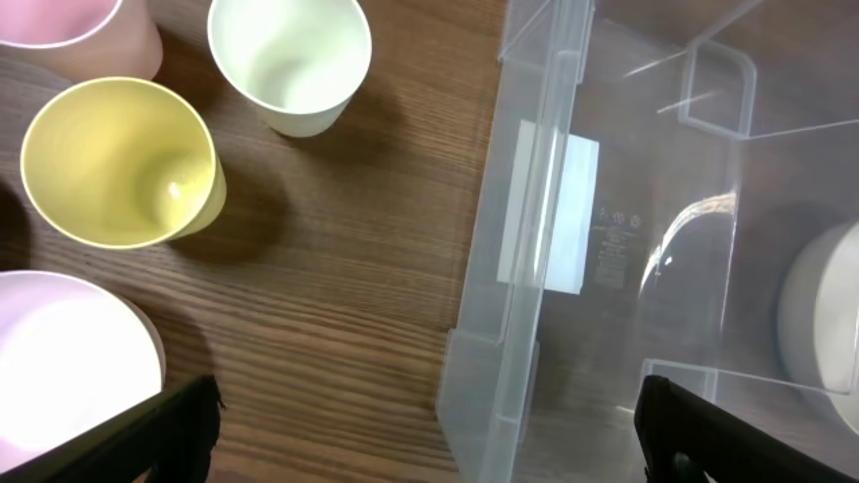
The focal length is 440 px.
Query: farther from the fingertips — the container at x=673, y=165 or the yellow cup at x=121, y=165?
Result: The container.
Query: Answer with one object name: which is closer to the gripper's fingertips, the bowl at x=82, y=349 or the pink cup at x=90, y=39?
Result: The pink cup.
